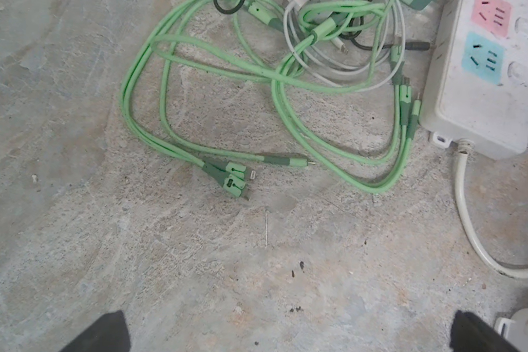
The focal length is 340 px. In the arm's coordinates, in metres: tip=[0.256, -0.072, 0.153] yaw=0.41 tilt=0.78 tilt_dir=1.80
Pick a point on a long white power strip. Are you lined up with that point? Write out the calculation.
Long white power strip: pixel (477, 100)
Going straight down, the gripper lands at: (246, 279)
Error right in the image ≈ 0.173 m
Error up in the image ≈ 0.119 m
Image right, in the arm's axes = (cos(yaw), sin(yaw)) = (cos(0.41), sin(0.41)) = (0.917, 0.399)
Image up, in the arm's axes = (-sin(yaw), cos(yaw)) = (-0.399, 0.917)
Move = error right × image right + error up × image up = 0.173 × (0.917, 0.399) + 0.119 × (-0.399, 0.917) = (0.111, 0.178) m
New position = tip + move = (0.256, -0.072) + (0.111, 0.178) = (0.367, 0.106) m
Length of the move = √(0.111² + 0.178²) = 0.210 m
Lined up (within 0.02 m)? 0.210 ≥ 0.02, so no
